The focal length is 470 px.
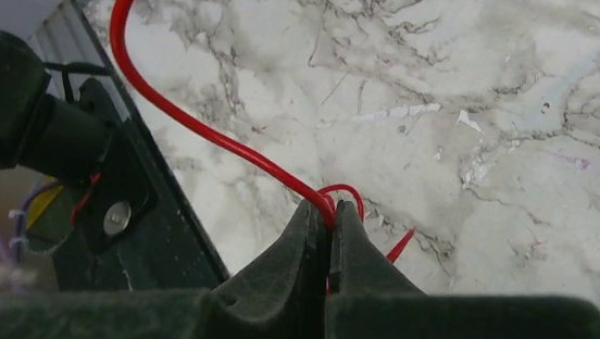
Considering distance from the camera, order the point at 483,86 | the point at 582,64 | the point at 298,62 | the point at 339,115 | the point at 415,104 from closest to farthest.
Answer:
the point at 582,64
the point at 483,86
the point at 415,104
the point at 339,115
the point at 298,62

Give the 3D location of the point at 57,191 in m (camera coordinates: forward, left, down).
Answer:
(0.463, 0.225, 0.020)

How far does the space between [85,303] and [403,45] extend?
30.2cm

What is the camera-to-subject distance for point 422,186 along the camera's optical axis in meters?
0.267

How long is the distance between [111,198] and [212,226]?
114mm

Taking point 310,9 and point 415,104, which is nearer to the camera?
point 415,104

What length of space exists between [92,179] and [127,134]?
0.048m

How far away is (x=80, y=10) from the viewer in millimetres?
612

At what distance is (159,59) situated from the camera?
462 mm

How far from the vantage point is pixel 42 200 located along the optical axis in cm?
47.1

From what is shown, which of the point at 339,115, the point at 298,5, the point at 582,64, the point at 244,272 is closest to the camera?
the point at 244,272

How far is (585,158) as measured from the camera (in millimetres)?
223

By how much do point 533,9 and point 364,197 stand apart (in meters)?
0.153

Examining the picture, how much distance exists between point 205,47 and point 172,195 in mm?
139

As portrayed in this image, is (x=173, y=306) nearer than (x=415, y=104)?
Yes

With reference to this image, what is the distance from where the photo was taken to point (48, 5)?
62.9 centimetres

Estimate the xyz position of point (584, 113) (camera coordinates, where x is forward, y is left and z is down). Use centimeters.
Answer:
(23.0, -14.8, -2.9)

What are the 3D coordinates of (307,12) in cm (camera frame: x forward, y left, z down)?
(37.4, -0.6, -12.6)

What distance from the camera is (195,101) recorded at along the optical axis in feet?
1.341

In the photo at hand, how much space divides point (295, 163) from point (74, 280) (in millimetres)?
213

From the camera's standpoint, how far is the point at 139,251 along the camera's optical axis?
1.224 feet

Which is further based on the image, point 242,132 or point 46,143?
point 46,143

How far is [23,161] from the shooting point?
38.9cm
